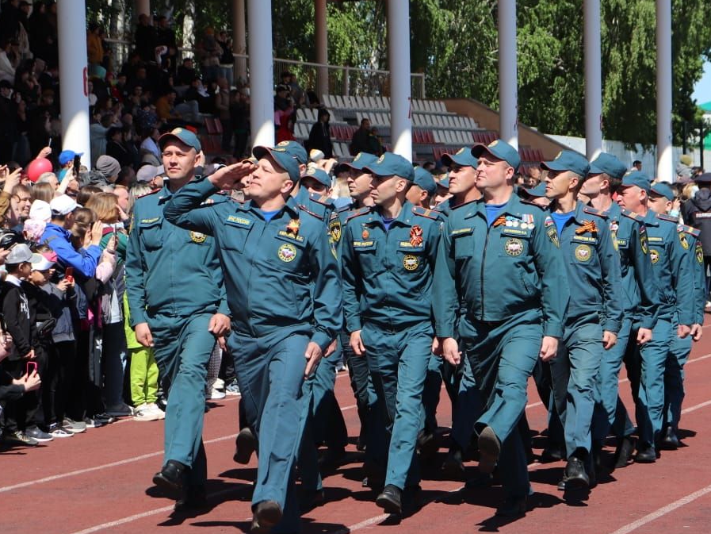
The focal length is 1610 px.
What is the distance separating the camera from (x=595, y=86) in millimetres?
34687

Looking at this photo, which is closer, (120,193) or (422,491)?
(422,491)

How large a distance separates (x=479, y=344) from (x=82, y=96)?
12.2 metres

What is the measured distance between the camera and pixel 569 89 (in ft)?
201

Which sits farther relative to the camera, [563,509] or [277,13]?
[277,13]

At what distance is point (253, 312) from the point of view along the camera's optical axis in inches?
329

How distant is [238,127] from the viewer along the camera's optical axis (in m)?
27.8

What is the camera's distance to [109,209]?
13.0m

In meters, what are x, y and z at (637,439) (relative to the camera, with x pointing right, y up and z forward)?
(2.04, -1.25, 11.53)

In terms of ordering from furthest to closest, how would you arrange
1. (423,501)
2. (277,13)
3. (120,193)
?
1. (277,13)
2. (120,193)
3. (423,501)

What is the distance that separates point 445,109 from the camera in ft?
143

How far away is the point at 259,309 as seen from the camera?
8.33m

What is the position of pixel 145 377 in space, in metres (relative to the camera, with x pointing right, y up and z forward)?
(-1.78, -0.93, 13.68)

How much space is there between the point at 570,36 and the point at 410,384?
175ft

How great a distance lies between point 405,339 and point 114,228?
456cm

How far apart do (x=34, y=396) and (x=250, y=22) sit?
1200 cm

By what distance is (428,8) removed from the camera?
5689 cm

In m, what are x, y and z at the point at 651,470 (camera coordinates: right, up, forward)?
(1.99, -1.37, 10.75)

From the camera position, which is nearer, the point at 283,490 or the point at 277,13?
the point at 283,490

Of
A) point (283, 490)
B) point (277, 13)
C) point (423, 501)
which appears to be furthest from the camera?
point (277, 13)

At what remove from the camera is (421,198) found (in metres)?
11.7

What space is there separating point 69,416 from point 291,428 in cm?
530

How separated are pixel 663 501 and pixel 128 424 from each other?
17.5 ft
